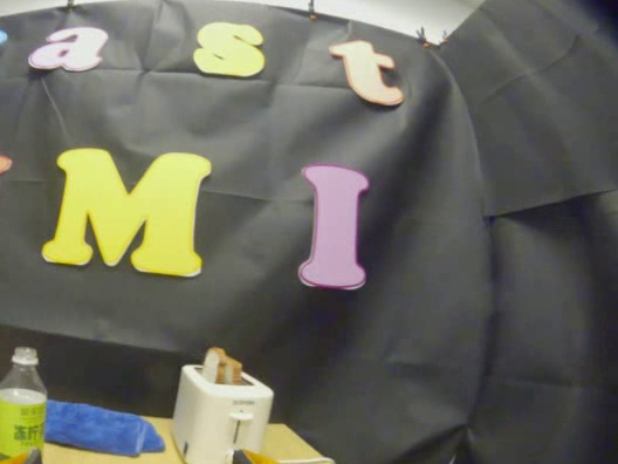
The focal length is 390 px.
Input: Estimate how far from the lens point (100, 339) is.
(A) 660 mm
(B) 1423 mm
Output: (A) 660 mm
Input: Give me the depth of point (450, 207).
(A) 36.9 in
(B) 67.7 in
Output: (A) 36.9 in
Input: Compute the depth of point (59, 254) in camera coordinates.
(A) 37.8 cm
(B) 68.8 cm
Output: (B) 68.8 cm
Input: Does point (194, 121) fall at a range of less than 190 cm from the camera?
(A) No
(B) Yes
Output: (B) Yes
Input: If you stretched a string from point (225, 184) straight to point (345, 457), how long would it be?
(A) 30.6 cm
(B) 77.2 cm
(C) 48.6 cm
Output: (B) 77.2 cm
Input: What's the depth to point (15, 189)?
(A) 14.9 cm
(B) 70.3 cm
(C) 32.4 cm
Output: (B) 70.3 cm
